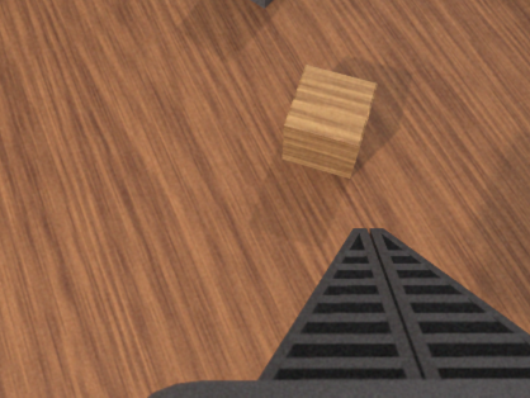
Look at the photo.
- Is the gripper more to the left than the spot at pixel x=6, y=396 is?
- no
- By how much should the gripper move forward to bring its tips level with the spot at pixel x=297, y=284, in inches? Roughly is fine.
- roughly 3 in
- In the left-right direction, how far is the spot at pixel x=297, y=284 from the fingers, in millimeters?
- left 15 mm
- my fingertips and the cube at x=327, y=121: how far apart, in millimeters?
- roughly 113 mm
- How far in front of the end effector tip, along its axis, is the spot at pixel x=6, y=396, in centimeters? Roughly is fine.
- roughly 4 cm
